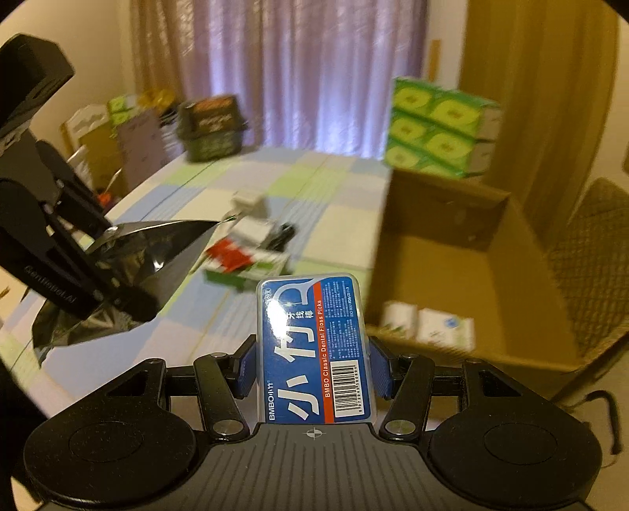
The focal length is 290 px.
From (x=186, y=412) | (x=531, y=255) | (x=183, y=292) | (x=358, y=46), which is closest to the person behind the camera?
(x=186, y=412)

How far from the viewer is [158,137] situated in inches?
49.99

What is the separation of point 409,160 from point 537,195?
0.447m

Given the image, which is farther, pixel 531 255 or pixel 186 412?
pixel 531 255

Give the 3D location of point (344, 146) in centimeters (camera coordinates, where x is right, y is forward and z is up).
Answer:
(18.8, 154.8, 69.8)

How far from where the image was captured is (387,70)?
3.894 feet

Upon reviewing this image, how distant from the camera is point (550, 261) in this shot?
68.1 cm

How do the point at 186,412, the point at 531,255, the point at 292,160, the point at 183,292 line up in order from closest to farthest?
the point at 186,412, the point at 531,255, the point at 183,292, the point at 292,160

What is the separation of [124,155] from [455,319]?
53.11 inches

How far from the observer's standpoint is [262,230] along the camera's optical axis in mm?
461

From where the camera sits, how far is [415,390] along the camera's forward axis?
7.1 cm

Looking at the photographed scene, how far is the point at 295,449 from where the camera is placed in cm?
5.1

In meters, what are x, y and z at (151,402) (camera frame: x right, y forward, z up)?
(-0.040, 0.060, -0.032)

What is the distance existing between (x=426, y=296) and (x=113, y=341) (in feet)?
1.460

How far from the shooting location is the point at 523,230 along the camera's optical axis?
0.332 m

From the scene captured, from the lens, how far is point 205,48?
4.015 ft

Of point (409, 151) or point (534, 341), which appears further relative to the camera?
point (409, 151)

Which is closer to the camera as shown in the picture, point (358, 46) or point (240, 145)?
point (240, 145)

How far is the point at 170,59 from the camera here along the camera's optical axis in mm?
1301

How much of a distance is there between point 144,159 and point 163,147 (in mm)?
185

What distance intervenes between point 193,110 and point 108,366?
0.615m

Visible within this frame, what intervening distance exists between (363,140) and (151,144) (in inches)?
44.18

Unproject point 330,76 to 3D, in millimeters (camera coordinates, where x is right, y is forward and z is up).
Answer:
(99, 1291, 1011)
